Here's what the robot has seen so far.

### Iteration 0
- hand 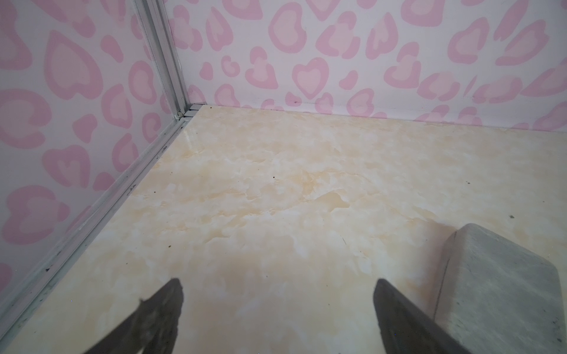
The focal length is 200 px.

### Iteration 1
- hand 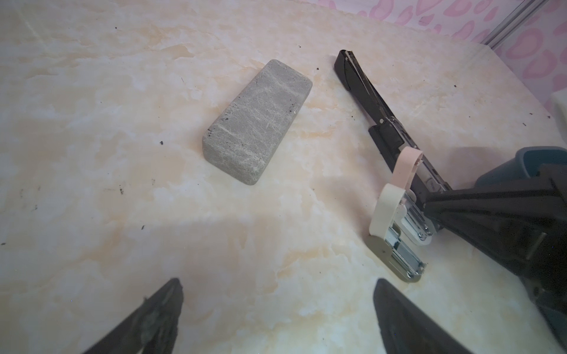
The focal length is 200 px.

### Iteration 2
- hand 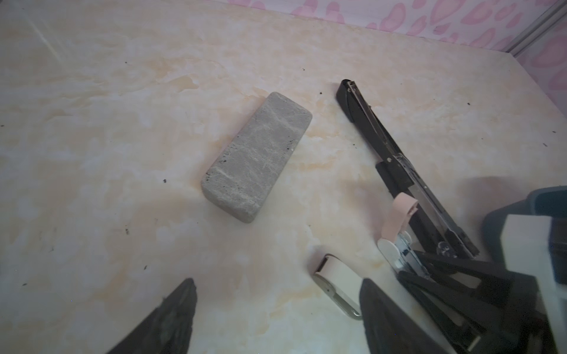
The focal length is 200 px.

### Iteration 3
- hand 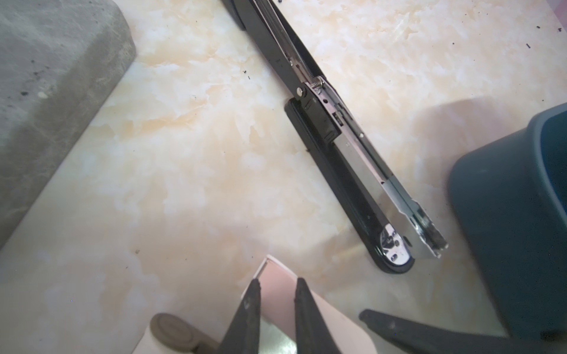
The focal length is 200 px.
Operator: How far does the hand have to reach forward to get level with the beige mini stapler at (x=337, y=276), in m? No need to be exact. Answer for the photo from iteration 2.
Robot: 0.07 meters.
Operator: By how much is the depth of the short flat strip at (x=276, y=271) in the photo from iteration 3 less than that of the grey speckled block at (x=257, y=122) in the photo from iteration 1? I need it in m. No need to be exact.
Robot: 0.10 meters.
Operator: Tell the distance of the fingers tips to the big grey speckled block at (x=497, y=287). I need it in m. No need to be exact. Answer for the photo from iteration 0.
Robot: 0.19 meters.
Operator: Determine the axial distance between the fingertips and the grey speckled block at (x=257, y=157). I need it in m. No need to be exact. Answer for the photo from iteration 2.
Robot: 0.15 meters.
